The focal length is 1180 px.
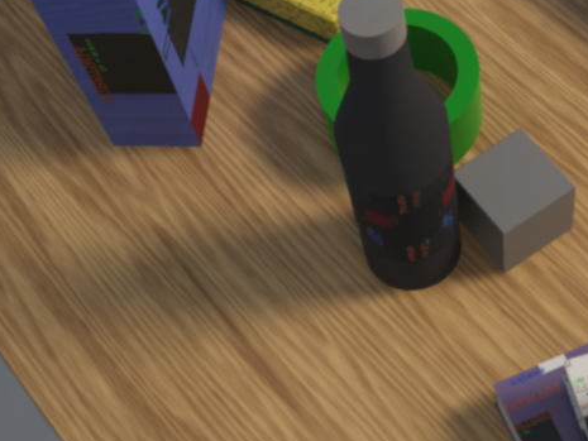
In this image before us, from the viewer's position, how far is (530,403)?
63.7 centimetres

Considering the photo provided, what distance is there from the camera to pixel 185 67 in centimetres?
75.4

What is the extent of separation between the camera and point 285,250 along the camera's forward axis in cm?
74.5

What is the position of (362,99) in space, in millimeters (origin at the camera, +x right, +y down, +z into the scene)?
(33, -59, 571)

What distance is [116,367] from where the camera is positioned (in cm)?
72.6

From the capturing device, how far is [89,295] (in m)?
0.75

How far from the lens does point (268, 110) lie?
2.622 feet

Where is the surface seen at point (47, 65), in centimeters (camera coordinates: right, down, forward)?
(-17.5, -11.1, 85.1)

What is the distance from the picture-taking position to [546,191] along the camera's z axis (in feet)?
2.21

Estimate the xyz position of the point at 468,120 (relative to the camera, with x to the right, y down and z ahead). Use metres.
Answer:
(0.108, -0.062, 0.730)

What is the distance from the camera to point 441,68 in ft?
2.55

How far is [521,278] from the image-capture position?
0.71 metres
